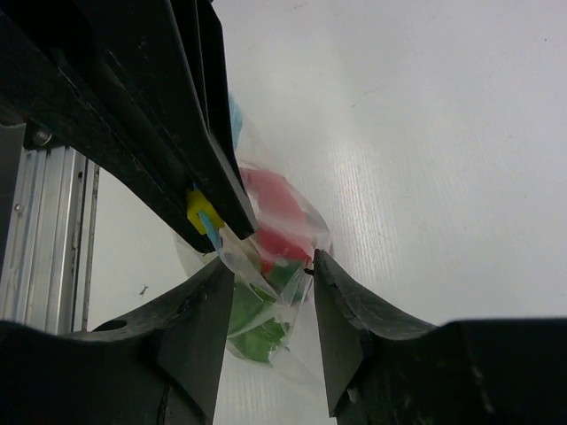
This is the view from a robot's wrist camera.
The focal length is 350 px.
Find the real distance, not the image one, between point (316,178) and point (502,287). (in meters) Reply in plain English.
They're about 0.210 metres apart.
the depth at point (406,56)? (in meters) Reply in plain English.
Around 0.418 metres.
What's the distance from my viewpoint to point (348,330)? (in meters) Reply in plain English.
Around 0.070 metres.
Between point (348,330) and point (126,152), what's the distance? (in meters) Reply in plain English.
0.068 metres
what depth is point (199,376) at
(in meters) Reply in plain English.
Point (199,376) sits about 0.088 metres away.
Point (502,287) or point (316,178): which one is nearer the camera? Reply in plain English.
Point (502,287), it seems.
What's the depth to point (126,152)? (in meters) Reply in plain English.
0.088 metres, roughly.
